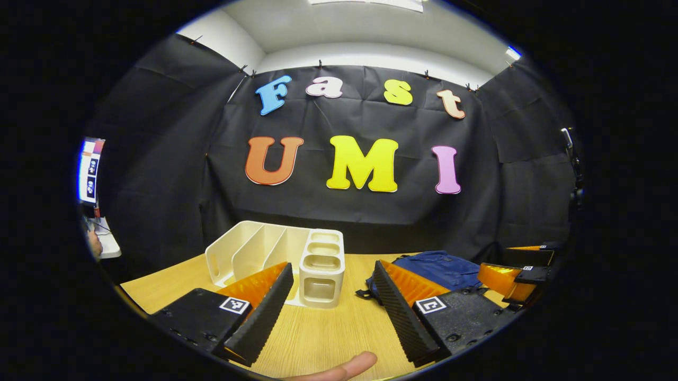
Input: What's the range from the camera to point x=258, y=163 (mm)? Roughly is fine.
Output: 771 millimeters
Input: How far does the camera sit from point x=407, y=262 (mm)? Roughly is fine.
Output: 495 millimeters
Input: Work out how far point x=382, y=154 is from the camera's viewpoint. Measure in mm. Roughly is fine.
Output: 785 millimeters
Input: Along the viewing direction, how far away is point x=355, y=98 (mm)? Roughly is fine.
Output: 808 millimeters
Input: Out of point x=283, y=314 and point x=452, y=112, which one is the farther away?
Output: point x=452, y=112
Input: Tell me how far into the scene point x=399, y=234 sits, measured from the camera. Measure in mm. Roughly is fine.
Output: 775 millimeters
